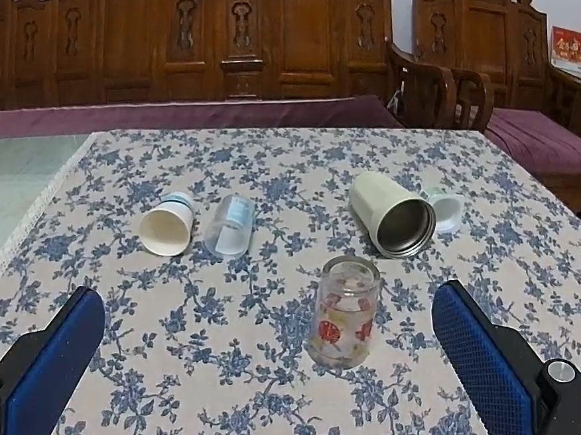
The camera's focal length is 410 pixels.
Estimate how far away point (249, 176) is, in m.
0.743
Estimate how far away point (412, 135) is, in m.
0.948
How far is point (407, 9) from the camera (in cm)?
155.2
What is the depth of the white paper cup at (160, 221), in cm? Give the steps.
Actual size: about 7.0 cm
Opposite edges: (141, 218), (192, 227)
Size in pixels = sqrt((192 - 141)^2 + (227 - 218)^2) = 52 px
Distance from the camera = focal length * actual size / size in pixels = 410 * 7.0 / 52 = 55.2 cm
